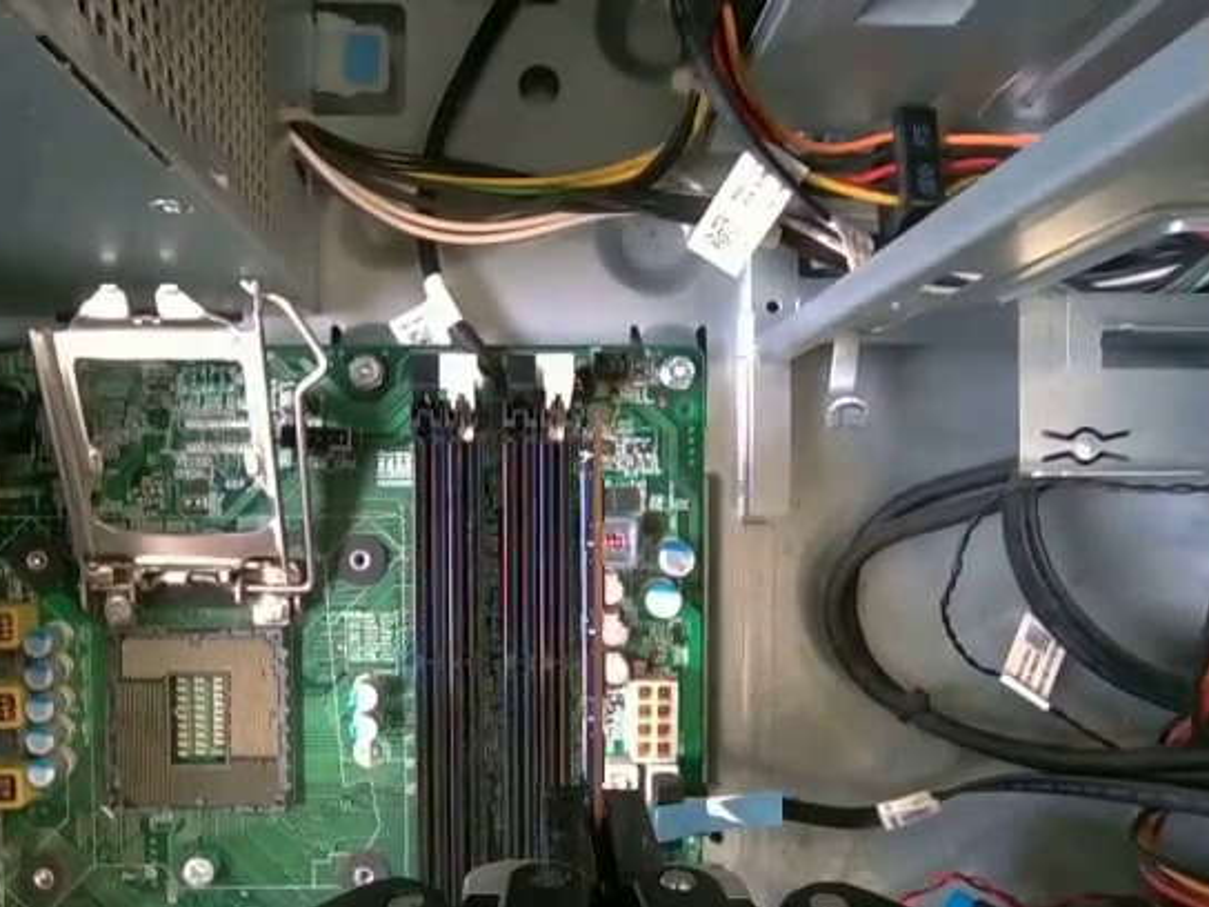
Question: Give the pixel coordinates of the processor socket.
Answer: (203, 712)

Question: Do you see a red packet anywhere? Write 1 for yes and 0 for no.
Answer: 0

